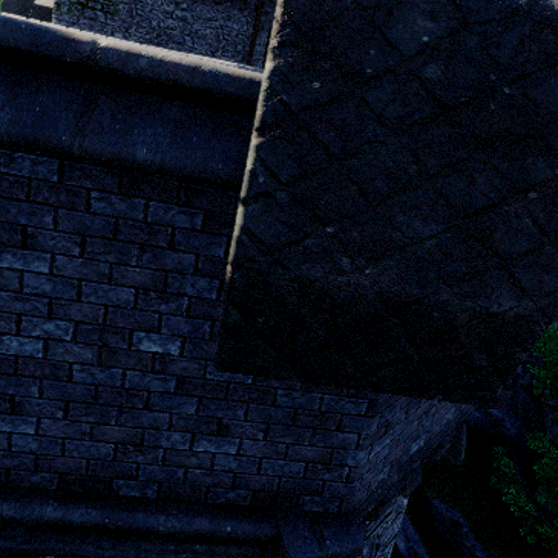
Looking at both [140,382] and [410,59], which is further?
[140,382]

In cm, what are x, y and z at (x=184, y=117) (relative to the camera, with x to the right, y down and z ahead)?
(-43, -76, 227)

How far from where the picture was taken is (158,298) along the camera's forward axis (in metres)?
2.70

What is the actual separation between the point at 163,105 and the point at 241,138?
0.39 meters

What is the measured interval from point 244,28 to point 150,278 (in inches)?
782

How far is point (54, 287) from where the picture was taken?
2674 millimetres

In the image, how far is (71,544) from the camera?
3.37 m

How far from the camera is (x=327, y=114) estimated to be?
1.64 meters

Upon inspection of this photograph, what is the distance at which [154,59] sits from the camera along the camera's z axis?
85.0 inches

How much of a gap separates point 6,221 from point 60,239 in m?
0.25

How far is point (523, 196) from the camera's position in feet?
5.74

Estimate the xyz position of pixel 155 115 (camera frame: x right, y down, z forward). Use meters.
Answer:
(-0.56, -0.76, 2.26)

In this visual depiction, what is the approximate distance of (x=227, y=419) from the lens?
3014 millimetres

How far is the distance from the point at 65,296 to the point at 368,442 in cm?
192

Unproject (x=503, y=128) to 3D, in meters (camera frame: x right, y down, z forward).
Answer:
(0.82, -0.55, 1.65)

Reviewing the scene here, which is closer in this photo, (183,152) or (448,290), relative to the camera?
(448,290)

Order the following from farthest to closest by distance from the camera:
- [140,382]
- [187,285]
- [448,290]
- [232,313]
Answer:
[140,382], [187,285], [232,313], [448,290]

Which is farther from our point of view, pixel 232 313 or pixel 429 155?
pixel 232 313

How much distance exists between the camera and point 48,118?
2.20 metres

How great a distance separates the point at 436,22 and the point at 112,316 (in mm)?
2126

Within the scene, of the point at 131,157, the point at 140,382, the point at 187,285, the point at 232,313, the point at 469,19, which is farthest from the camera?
the point at 140,382

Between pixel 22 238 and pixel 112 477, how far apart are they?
1.49 metres

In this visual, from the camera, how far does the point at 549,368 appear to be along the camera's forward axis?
6.04m
